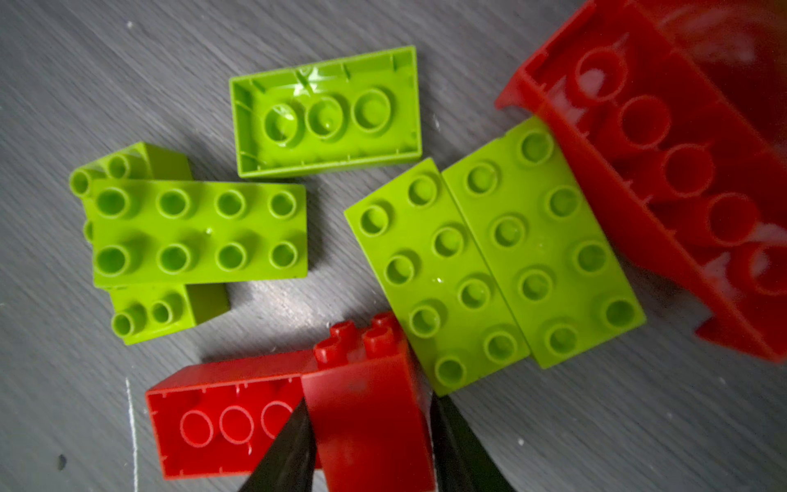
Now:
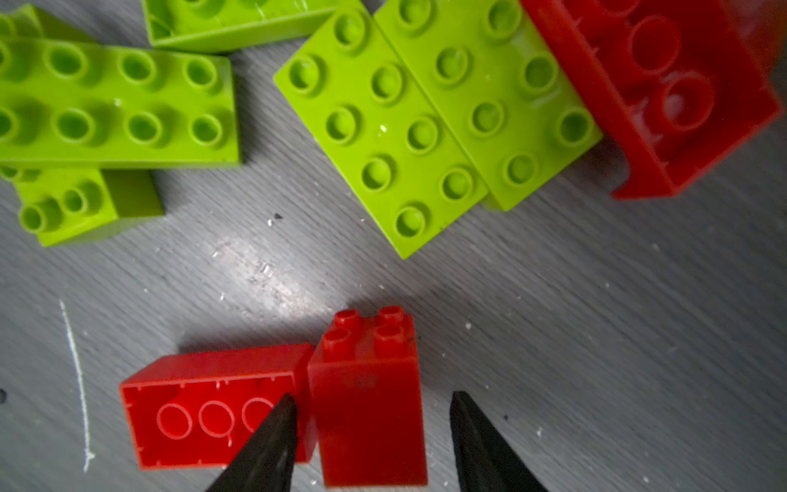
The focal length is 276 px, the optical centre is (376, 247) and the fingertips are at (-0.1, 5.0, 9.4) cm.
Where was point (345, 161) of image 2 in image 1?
[399, 302]
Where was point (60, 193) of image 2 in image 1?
[149, 304]
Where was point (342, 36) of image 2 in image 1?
[414, 196]
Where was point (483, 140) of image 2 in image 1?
[531, 306]
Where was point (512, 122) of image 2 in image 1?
[561, 292]
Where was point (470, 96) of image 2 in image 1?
[523, 263]
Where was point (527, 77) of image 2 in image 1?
[580, 260]
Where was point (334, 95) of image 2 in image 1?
[398, 240]
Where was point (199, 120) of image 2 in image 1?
[278, 247]
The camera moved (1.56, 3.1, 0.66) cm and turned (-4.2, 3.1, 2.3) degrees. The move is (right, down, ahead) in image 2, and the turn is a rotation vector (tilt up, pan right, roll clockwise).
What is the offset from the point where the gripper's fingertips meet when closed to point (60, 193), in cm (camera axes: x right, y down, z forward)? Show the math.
Match in image 1: (149, 304)
Lens distortion: small
Corrected for the turn = (149, 304) rotated by (4.2, -3.1, -2.3) degrees = (128, 295)
Parallax in y = 295 - 193 = 102 px
Pixels from centre = 295 - 247 = 48 px
Depth = (focal length × move down - pixels from centre × move ahead) / parallax = (276 × 3.1 - 48 × 0.66) / 102 = (855.6 - 31.68) / 102 = 823.92 / 102 = 8.1 cm
Right of the camera = (x - centre x) × depth / focal length = (60 - 376) × 8.1 / 276 = -9.3 cm
Down from the camera = (y - centre y) × depth / focal length = (193 - 247) × 8.1 / 276 = -1.6 cm
From the fingertips = (right, down, depth) - fingertips = (-9.3, -1.6, 8.1) - (-0.1, 5.0, 9.4) = (-9.2, -6.6, -1.3) cm
Between the fingers? no
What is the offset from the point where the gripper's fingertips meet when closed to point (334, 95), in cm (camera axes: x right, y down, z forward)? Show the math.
Match in image 1: (398, 240)
Lens distortion: small
Corrected for the turn = (398, 240) rotated by (4.2, -3.1, -2.3) degrees = (382, 219)
Parallax in y = 219 - 95 = 124 px
Pixels from centre = 219 - 247 = -28 px
Depth = (focal length × move down - pixels from centre × move ahead) / parallax = (276 × 3.1 - (-28) × 0.66) / 124 = (855.6 - (-18.48)) / 124 = 874.08 / 124 = 7.0 cm
Right of the camera ≈ -1.1 cm
Down from the camera ≈ -3.6 cm
From the fingertips = (right, down, depth) - fingertips = (-1.1, -3.6, 7.0) - (-0.1, 5.0, 9.4) = (-1.0, -8.6, -2.4) cm
Between the fingers? no
